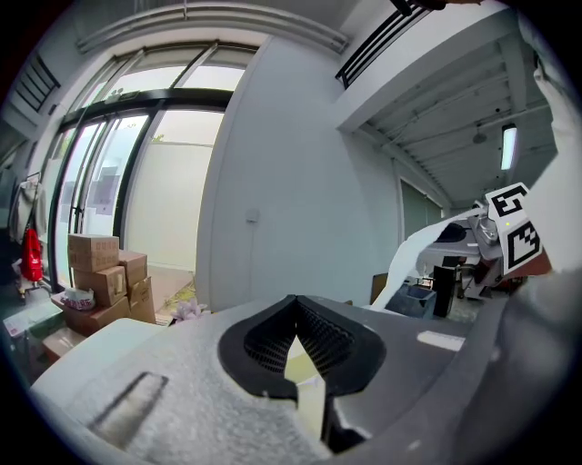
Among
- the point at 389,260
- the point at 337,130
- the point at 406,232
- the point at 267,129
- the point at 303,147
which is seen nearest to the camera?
the point at 267,129

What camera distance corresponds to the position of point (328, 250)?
1.19 metres

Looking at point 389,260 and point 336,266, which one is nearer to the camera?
point 336,266

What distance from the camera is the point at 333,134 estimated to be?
4.335 feet

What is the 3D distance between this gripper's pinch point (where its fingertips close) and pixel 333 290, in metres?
1.25

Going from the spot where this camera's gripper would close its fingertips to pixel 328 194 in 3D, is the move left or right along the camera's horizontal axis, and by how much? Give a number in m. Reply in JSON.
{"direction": "right", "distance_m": 0.323}

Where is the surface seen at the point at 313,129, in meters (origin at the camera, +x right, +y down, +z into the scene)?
(0.209, -1.031, 1.228)

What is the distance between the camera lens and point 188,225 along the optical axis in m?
1.06

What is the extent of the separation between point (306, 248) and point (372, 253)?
0.84m

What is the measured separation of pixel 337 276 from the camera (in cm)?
121.5

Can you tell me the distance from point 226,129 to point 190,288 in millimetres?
1404

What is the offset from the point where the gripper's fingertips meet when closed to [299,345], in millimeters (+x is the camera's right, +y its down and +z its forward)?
(10, 257, 191)

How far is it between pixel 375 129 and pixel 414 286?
221.5 cm

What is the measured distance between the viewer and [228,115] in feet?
3.04

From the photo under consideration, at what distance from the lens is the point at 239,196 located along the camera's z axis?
95.2 centimetres

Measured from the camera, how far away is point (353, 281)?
50.57 inches

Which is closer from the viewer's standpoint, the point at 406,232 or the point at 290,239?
the point at 290,239

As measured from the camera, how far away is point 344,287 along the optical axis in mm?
1237

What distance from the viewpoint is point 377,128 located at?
1493 mm

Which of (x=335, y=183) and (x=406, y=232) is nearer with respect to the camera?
(x=335, y=183)

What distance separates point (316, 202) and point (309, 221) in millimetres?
188

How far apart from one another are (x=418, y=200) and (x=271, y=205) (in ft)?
10.45

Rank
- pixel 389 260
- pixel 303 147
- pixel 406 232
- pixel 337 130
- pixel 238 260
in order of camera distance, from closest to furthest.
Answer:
pixel 238 260
pixel 303 147
pixel 337 130
pixel 389 260
pixel 406 232

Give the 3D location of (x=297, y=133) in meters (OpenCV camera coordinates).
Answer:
(0.046, -0.911, 1.159)

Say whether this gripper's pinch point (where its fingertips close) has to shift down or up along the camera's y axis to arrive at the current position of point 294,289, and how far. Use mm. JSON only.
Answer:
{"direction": "down", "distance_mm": 434}

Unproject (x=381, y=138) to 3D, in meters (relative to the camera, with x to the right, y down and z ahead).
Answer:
(1.234, -1.270, 1.518)

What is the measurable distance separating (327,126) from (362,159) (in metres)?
0.56
